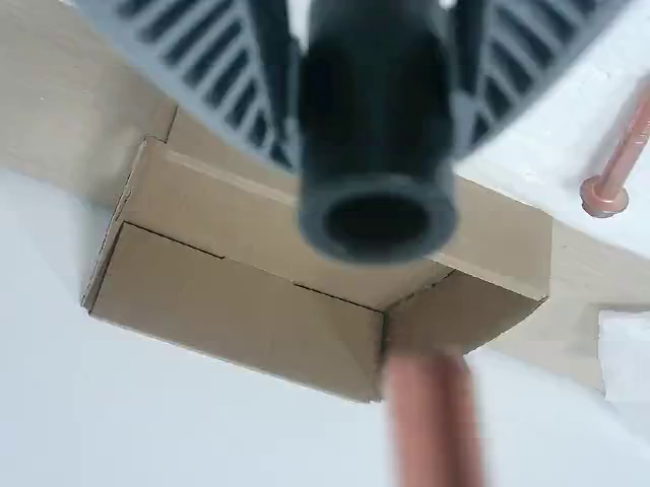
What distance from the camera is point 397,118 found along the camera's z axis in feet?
0.33

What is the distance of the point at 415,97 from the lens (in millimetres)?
101

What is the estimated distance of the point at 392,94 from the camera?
0.10 metres

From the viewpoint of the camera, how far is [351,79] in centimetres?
10.3
